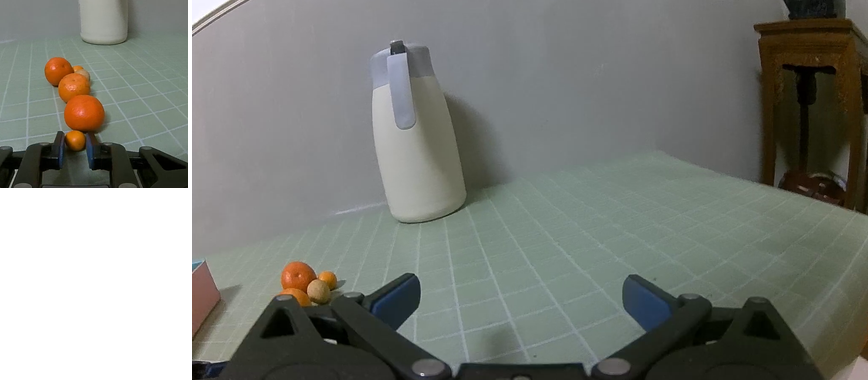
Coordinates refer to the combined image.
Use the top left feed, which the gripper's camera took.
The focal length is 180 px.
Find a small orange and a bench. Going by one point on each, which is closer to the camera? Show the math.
Small orange: pixel (74, 140), depth ≈ 15.0 cm
Bench: pixel (159, 80), depth ≈ 27.7 cm
Depths: 15.0 < 27.7
Answer: small orange
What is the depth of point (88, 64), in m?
0.35
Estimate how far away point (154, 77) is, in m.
0.29
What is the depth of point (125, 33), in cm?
45.5
